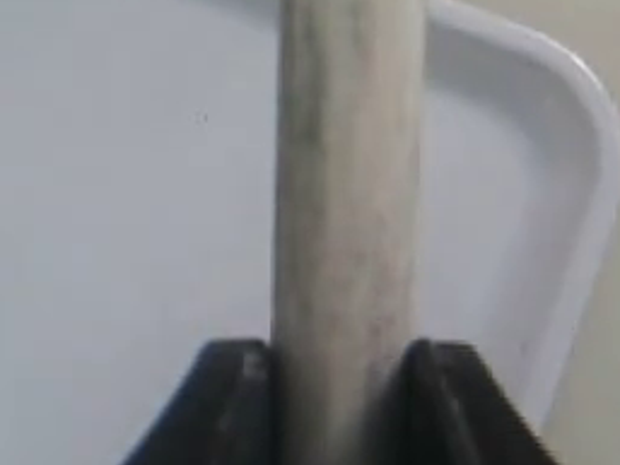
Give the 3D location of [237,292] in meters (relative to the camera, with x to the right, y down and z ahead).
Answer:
(-0.016, 0.014, 0.274)

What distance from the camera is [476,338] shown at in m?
0.273

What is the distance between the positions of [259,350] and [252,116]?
0.164 meters

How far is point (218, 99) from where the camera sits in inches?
10.76

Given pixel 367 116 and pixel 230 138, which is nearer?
pixel 367 116

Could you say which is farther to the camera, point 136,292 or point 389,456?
point 136,292

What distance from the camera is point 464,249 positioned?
0.273 metres

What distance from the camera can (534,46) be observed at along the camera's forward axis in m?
0.265

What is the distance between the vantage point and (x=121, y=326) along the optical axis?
0.900 ft

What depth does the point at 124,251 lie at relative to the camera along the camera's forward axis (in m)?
0.274

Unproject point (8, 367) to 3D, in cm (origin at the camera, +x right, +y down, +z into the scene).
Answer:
(-6.8, 3.0, 27.5)

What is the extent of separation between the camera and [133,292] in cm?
27.4

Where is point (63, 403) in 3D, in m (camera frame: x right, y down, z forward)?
(-0.055, 0.038, 0.275)

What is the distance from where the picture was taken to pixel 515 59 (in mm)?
266

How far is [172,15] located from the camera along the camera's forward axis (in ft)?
0.896

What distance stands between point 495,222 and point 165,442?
185mm

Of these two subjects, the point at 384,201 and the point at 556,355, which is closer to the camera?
the point at 384,201

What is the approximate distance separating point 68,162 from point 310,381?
17.6cm

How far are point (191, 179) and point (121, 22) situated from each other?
40 mm

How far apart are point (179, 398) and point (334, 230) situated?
0.020m

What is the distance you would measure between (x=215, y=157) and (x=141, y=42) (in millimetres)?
32
